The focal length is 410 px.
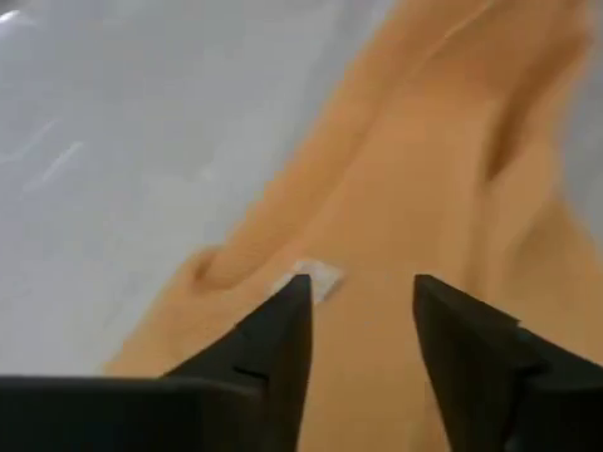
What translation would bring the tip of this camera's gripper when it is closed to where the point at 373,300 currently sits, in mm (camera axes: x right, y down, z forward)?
(24, 22, 121)

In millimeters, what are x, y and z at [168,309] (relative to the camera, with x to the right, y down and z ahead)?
(-71, 45, 223)

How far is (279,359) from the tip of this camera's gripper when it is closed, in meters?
0.05

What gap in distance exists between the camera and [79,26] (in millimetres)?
323

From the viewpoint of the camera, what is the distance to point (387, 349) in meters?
0.21

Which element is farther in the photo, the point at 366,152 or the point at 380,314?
the point at 366,152

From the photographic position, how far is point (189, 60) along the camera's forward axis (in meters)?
0.32

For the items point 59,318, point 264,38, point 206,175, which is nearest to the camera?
point 59,318

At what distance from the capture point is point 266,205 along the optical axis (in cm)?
25.8

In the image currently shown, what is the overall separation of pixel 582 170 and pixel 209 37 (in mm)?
312

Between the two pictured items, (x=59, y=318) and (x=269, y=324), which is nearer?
(x=269, y=324)

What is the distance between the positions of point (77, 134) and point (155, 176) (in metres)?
0.06

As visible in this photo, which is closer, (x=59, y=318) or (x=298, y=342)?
(x=298, y=342)

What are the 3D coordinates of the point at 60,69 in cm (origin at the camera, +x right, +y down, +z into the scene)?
(-17.1, -11.2, 30.0)

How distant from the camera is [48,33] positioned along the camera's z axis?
1.037 ft

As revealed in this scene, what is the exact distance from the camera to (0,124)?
27.3cm

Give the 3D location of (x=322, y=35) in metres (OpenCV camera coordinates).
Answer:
(0.018, -0.161, 0.345)

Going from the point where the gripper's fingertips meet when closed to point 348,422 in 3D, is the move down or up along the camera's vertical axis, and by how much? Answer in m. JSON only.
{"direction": "down", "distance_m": 0.077}

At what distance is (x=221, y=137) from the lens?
0.28m

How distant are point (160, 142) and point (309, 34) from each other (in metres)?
0.16

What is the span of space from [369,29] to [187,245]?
0.25 meters

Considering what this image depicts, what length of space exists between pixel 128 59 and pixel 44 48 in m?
0.06

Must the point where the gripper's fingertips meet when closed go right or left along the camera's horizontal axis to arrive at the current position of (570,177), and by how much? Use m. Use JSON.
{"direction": "right", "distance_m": 0.188}

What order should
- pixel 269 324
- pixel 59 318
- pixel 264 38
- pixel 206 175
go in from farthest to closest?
pixel 264 38 > pixel 206 175 > pixel 59 318 > pixel 269 324

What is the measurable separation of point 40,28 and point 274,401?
0.37 metres

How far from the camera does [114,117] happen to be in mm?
285

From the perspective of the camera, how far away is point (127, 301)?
226mm
